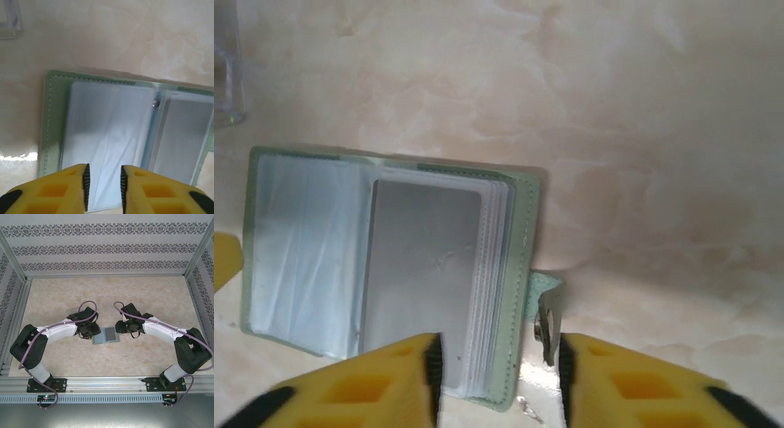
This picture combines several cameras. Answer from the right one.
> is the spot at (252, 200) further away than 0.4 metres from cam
no
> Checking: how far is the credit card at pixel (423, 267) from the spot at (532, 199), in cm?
Around 5.9 centimetres, point to point.
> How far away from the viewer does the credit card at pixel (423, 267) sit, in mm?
Roughly 160 millimetres from the viewpoint.
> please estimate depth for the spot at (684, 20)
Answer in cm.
Roughly 13.0 centimetres from the viewpoint.
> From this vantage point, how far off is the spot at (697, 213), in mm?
The depth is 132 millimetres.
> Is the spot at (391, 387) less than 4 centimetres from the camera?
no
